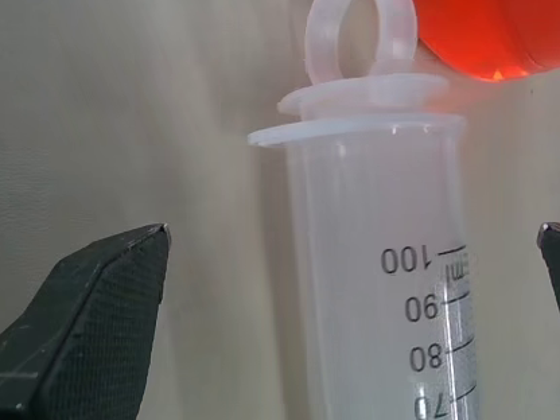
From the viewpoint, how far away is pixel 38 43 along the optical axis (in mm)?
102

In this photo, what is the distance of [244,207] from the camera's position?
4.76 inches

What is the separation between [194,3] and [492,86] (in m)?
0.101

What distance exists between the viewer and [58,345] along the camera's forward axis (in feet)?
0.205

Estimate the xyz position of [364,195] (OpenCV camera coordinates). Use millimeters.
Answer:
(17, -3, 108)

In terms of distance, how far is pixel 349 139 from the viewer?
107 millimetres

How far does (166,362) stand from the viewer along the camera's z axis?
110mm

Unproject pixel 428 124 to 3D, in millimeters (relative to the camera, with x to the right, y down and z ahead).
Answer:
(31, -18, 110)

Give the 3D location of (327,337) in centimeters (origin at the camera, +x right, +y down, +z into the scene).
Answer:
(1.0, 2.6, 11.2)

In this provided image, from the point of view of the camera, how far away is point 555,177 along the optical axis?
0.598 ft

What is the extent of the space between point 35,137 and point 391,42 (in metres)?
0.073

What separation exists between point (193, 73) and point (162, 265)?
4.6cm

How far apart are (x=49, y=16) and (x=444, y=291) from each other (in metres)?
0.095

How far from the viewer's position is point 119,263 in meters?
0.079

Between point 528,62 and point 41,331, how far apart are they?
139 mm

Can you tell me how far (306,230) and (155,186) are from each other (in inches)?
1.26

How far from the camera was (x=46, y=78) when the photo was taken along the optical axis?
0.102 m

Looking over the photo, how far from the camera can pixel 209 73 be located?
4.66 inches
